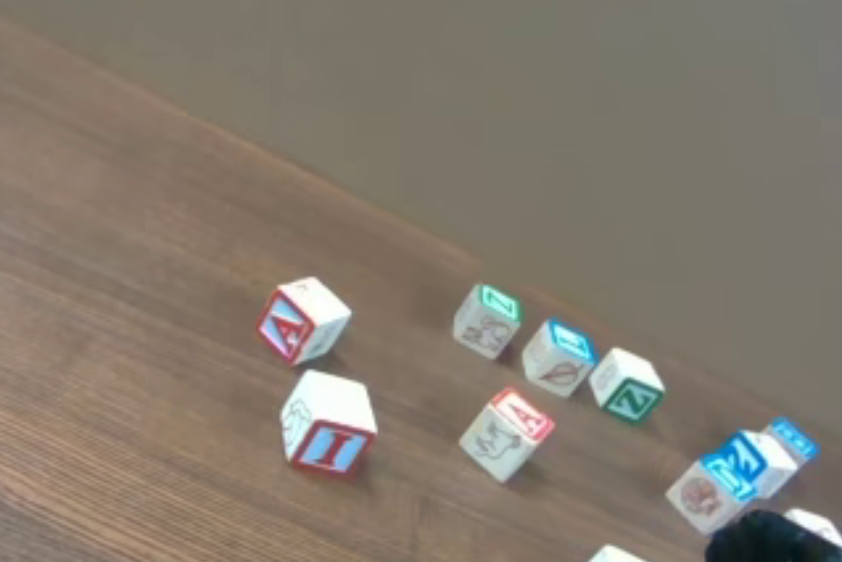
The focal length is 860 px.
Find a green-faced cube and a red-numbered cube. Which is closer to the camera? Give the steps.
Green-faced cube: at (626, 386), depth ~ 52.5 cm
Red-numbered cube: at (304, 317), depth ~ 41.3 cm
Depths: 41.3 < 52.5
Closer: red-numbered cube
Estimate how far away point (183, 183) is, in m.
0.526
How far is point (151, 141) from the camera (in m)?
0.553
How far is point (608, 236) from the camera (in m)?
0.624
